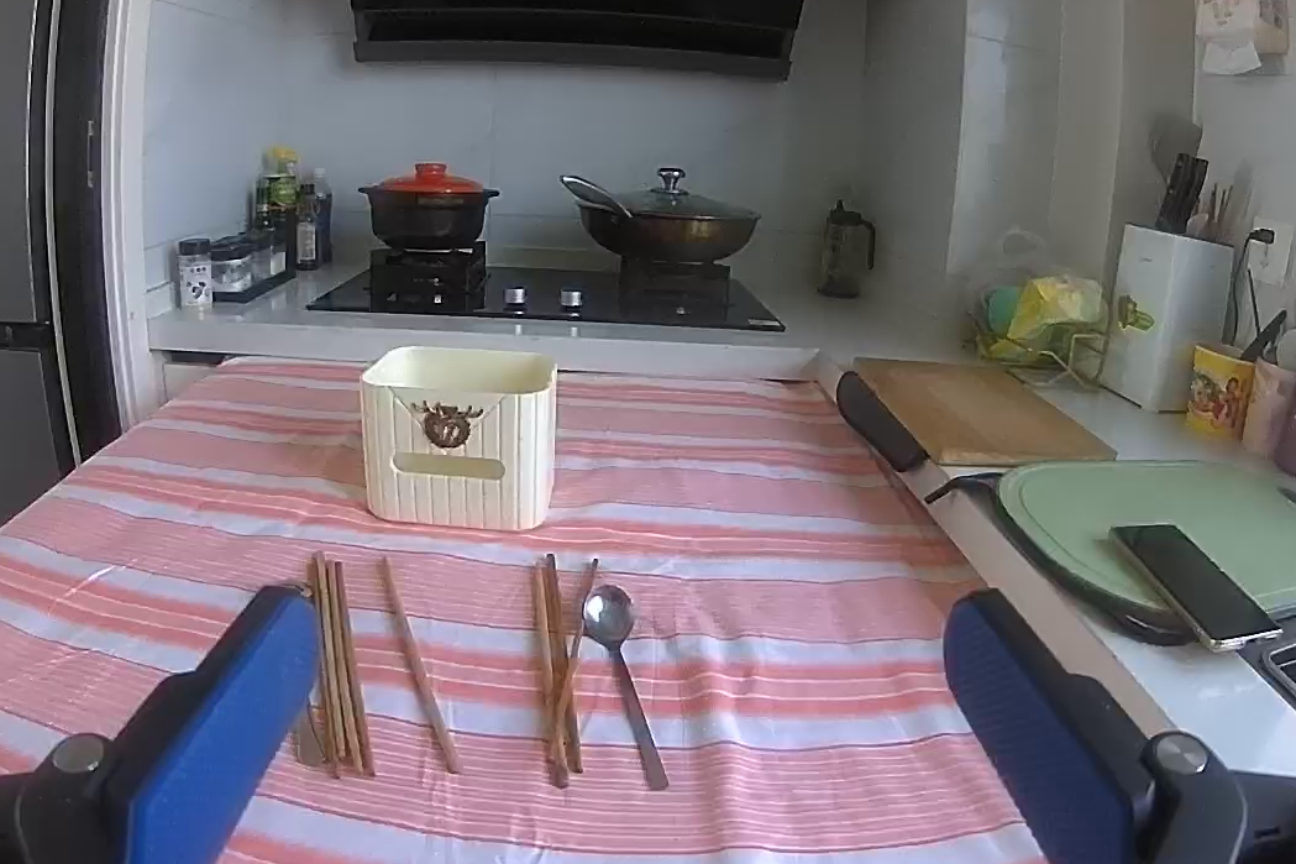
Judging by the image, how wide do you think the cream utensil holder is?
A) 6 in
B) 3 in

A

Which one is farther, camera-wise: the cutting board seen at <974, 417> or the pot seen at <665, 221>?
A) the cutting board
B) the pot

B

Out of the cream utensil holder and the flat-handled spoon seen at <610, 612>, which is closer in?
A) the flat-handled spoon
B) the cream utensil holder

A

